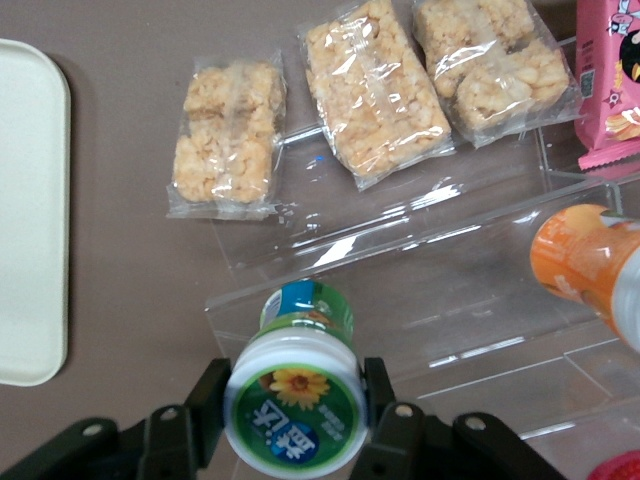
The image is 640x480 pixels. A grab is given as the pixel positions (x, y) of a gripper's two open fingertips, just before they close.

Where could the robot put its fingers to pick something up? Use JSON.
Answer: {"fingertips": [[172, 132], [300, 137]]}

